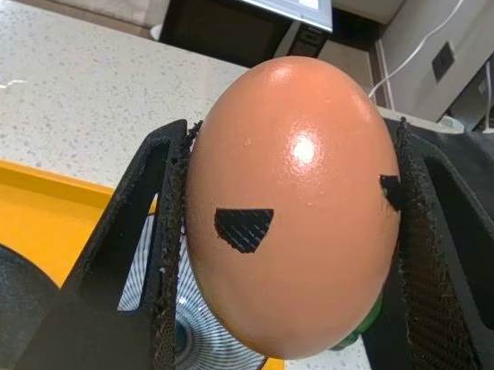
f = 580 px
| the egg at (294, 175) maximum length | 5.7 cm. |
| estimated width of the egg at (294, 175) | 3.8 cm. |
| camera range to the egg at (294, 175) | 9.5 cm. |
| the striped bowl at (219, 365) z distance from camera | 31.7 cm. |
